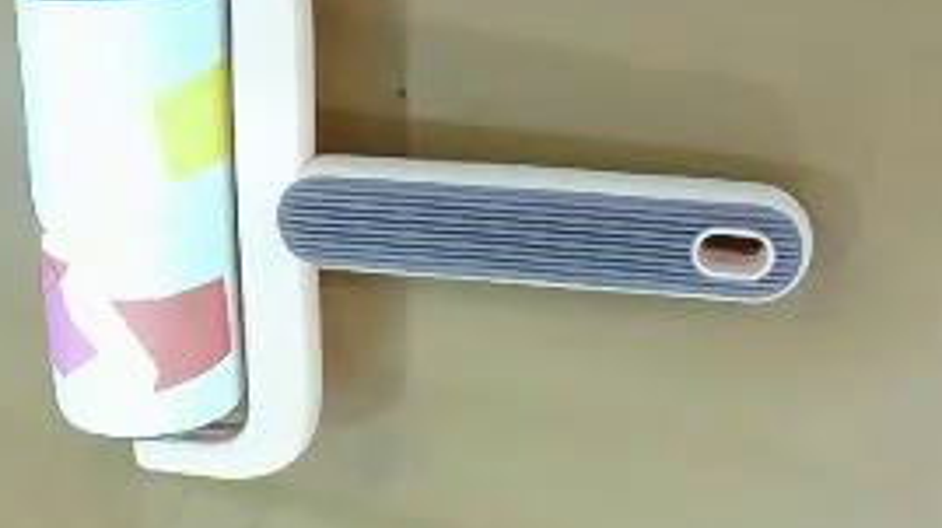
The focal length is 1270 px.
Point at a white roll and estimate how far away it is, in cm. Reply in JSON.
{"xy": [120, 40], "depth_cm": 24.8}
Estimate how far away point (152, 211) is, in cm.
26.4
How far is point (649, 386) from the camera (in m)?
0.30
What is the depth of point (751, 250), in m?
0.26
